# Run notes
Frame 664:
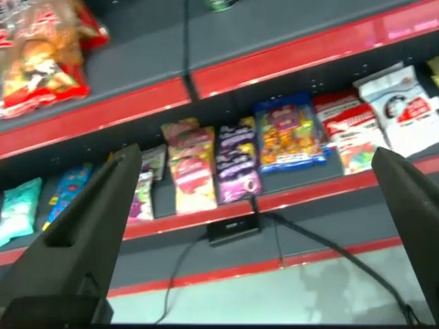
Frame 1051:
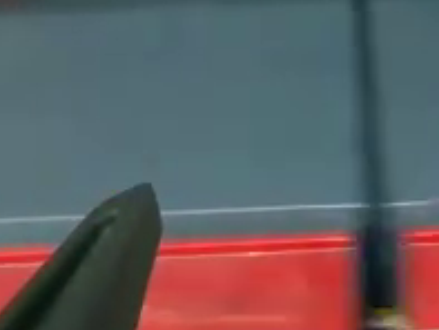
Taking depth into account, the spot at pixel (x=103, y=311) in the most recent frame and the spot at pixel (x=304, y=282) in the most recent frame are 5.4 in apart.
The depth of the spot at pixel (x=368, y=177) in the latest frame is 9.9 in.
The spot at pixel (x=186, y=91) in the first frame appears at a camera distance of 17.9 in.
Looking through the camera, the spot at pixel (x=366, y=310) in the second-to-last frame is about 37.9 in away.
